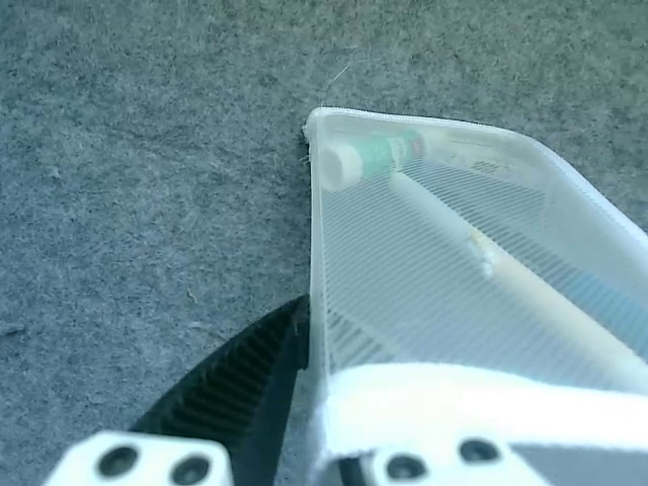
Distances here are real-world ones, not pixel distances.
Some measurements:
Between the spot at x=434, y=153 and the spot at x=265, y=123, the distance is 9.7 cm.
The spot at x=214, y=235 appears at a camera distance of 26.4 cm.
In this image, the depth of the spot at x=265, y=123 is roughly 26.2 cm.
Straight-line distance, the spot at x=475, y=72 to the spot at x=157, y=242: 20.7 cm.
Judging by eye, the spot at x=218, y=106 is 26.2 cm from the camera.
The spot at x=91, y=149 sits 26.2 cm from the camera.
In camera coordinates, the spot at x=475, y=72 has a depth of 26.2 cm.
